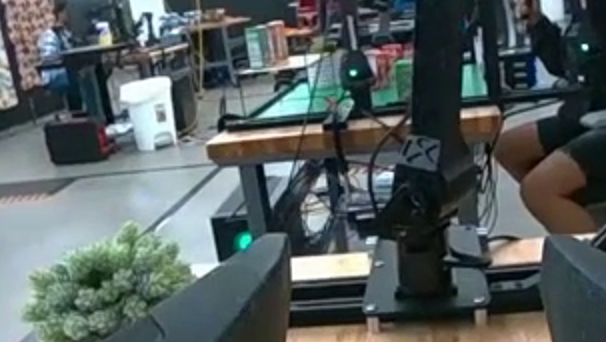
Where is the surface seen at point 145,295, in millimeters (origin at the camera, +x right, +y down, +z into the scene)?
(-135, 107, 581)

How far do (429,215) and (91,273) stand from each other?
1.026 feet

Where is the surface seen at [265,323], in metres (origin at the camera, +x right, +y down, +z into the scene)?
(-0.005, 0.020, 0.086)

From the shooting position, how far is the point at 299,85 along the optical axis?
216.5 cm

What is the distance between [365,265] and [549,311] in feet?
2.276

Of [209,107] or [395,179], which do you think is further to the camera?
[209,107]

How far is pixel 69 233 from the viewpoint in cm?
400.4

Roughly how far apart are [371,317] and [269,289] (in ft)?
1.921

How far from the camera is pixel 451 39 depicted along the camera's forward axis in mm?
567

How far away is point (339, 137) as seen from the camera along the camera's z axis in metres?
1.703

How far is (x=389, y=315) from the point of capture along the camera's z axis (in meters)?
0.650

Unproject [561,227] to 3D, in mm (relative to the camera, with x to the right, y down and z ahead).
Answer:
(666, 145, 1618)

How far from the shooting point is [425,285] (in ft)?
2.158

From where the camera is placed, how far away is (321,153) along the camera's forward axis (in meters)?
1.723

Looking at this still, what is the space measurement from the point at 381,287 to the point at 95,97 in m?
5.308

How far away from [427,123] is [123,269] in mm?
305

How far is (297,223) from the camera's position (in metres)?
2.288

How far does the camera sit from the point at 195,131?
5848mm
